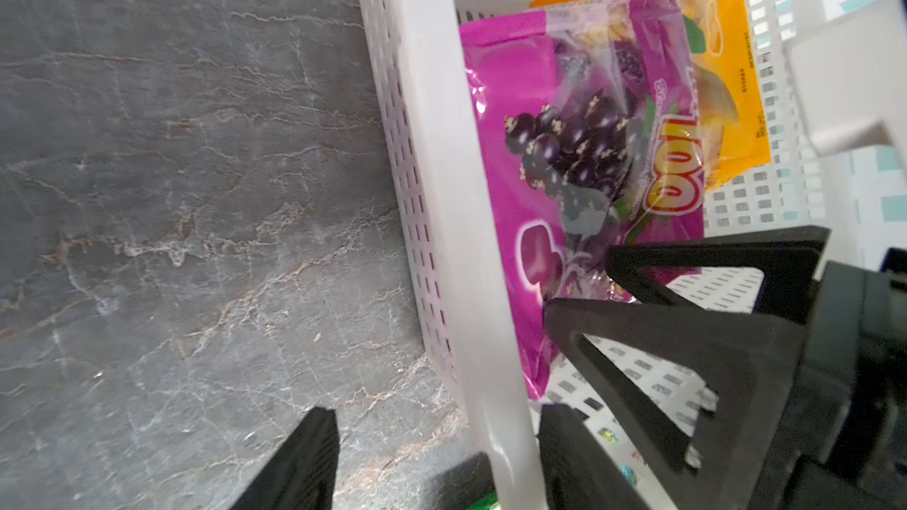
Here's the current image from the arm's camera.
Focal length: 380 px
Operator: Which direction along each gripper axis, and how far, to get the fingertips on the glossy purple bag at 529,83? Answer in mm. Tell me briefly.
Robot: The glossy purple bag at 529,83 is 38 mm right, 65 mm up and 89 mm forward.
Operator: Fingertips to the perforated white basket at 429,124, what's the distance? Answer in mm. Tell me briefly.
Robot: Something like 72 mm.
